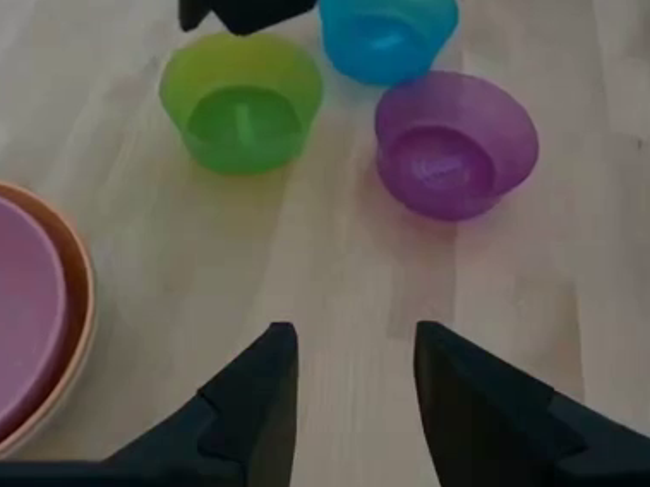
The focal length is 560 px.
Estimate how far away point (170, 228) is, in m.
0.395
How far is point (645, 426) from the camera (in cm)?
34.7
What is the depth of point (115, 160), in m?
0.421
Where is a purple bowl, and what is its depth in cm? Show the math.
Location: (457, 153)
Edges: (379, 146), (537, 146)
Size in pixels = 537 - 379 = 158 px
Physical size ≈ 11.5 cm
Distance = focal length · physical size / size in pixels = 560 · 11.5 / 158 = 40.8 cm
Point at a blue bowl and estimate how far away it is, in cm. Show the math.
Location: (388, 7)
Edges: (323, 23), (457, 23)
Size in pixels = 457 - 323 = 134 px
Physical size ≈ 11.3 cm
Distance = focal length · physical size / size in pixels = 560 · 11.3 / 134 = 47.2 cm
